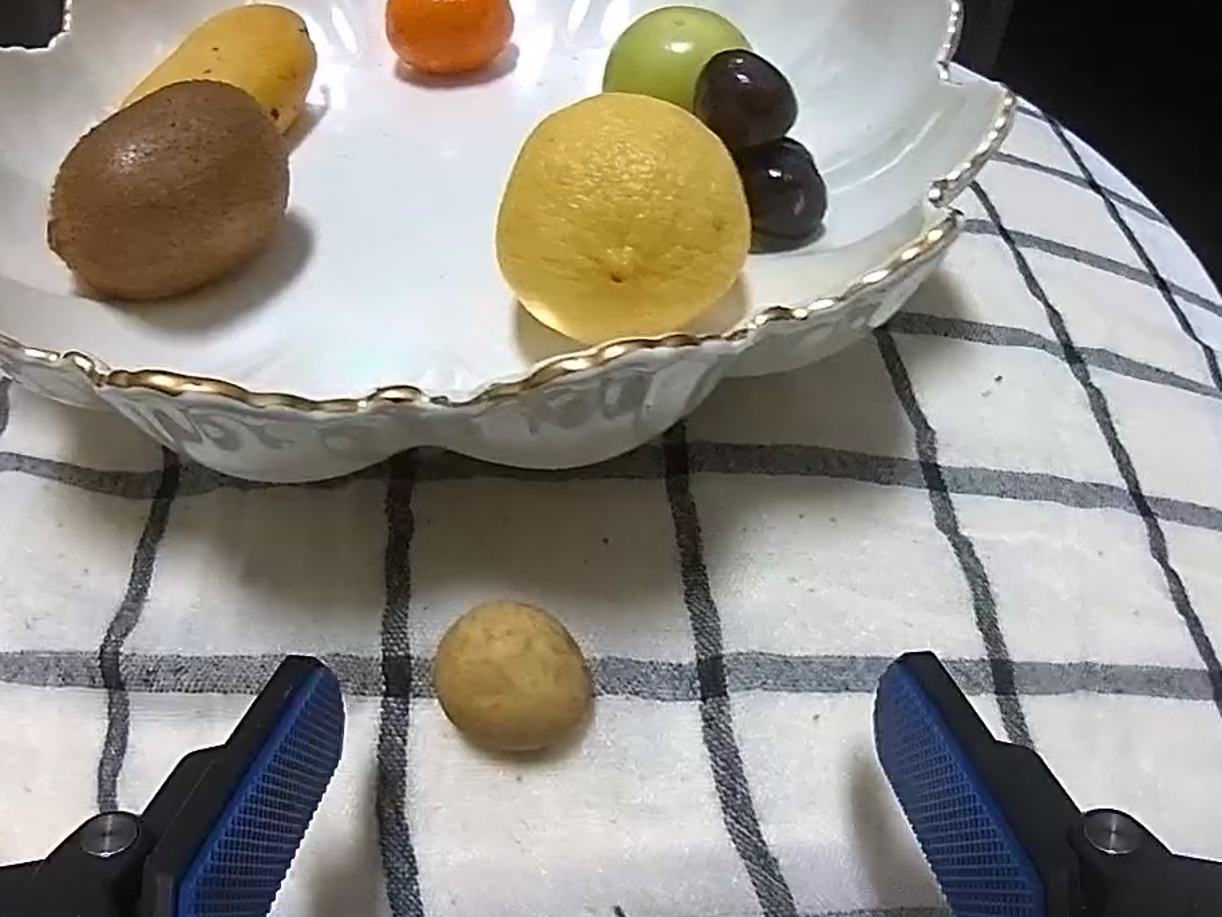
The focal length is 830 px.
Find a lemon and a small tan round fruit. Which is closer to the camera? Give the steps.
Lemon: at (623, 216), depth ≈ 15.3 cm
Small tan round fruit: at (511, 678), depth ≈ 13.2 cm
Comparison: 13.2 < 15.3
Closer to the camera: small tan round fruit
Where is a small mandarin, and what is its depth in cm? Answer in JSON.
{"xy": [449, 18], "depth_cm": 24.9}
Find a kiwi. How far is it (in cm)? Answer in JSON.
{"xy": [170, 192], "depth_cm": 16.6}
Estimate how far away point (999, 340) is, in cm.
21.5
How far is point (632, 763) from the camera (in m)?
0.143
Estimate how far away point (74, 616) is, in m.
0.149
